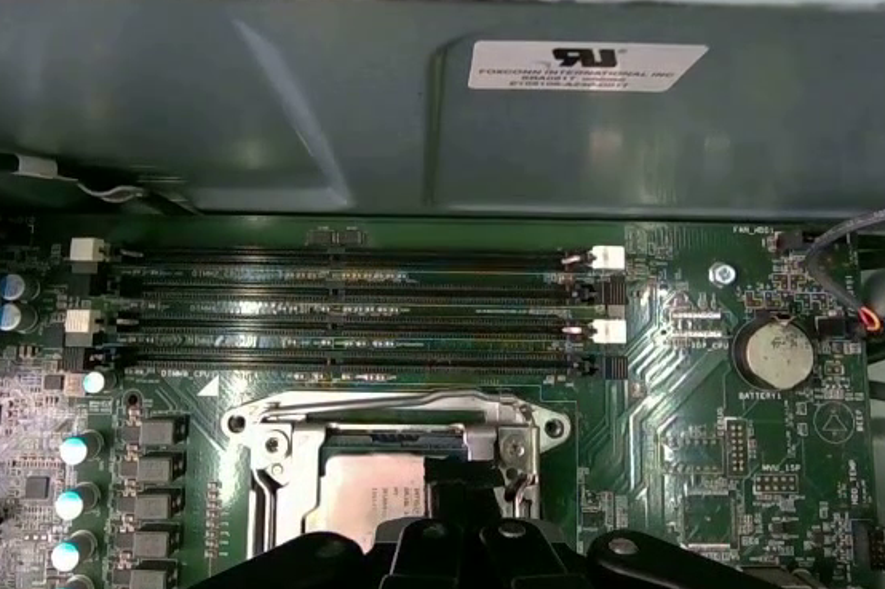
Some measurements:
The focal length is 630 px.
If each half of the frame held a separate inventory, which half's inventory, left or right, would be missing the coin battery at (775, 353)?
Left

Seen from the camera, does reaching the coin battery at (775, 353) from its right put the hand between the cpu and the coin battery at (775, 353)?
No

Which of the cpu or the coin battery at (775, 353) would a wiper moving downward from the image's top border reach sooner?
The coin battery

